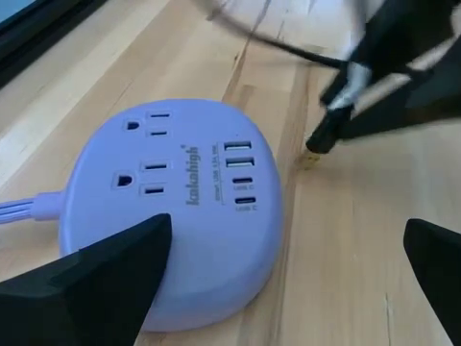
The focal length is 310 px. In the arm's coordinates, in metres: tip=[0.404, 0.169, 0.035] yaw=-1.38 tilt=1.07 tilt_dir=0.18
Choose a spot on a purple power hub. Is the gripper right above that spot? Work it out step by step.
Purple power hub: at (176, 159)
Where the gripper would land: (282, 275)
Offset right in the image ≈ -0.047 m
Offset up in the image ≈ 0.038 m
Image right, in the arm's axes = (cos(yaw), sin(yaw)) = (cos(-1.38), sin(-1.38)) = (0.190, -0.982)
Image up, in the arm's axes = (-sin(yaw), cos(yaw)) = (0.982, 0.190)
Move = offset right · image right + offset up · image up = -0.047 · (0.190, -0.982) + 0.038 · (0.982, 0.190) = (0.028, 0.053) m
Target = tip + move = (0.404, 0.169) + (0.028, 0.053) = (0.432, 0.222) m
Length of the move = √(0.028² + 0.053²) = 0.060 m
Lined up (within 0.02 m)? 0.060 ≥ 0.02, so no
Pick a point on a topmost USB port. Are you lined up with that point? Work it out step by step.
Topmost USB port: at (231, 145)
Where the gripper would land: (282, 275)
Offset right in the image ≈ -0.023 m
Offset up in the image ≈ 0.047 m
Image right, in the arm's axes = (cos(yaw), sin(yaw)) = (cos(-1.38), sin(-1.38)) = (0.190, -0.982)
Image up, in the arm's axes = (-sin(yaw), cos(yaw)) = (0.982, 0.190)
Move = offset right · image right + offset up · image up = -0.023 · (0.190, -0.982) + 0.047 · (0.982, 0.190) = (0.042, 0.032) m
Target = tip + move = (0.404, 0.169) + (0.042, 0.032) = (0.446, 0.201) m
Length of the move = √(0.042² + 0.032²) = 0.053 m
Lined up (within 0.02 m)? 0.053 ≥ 0.02, so no
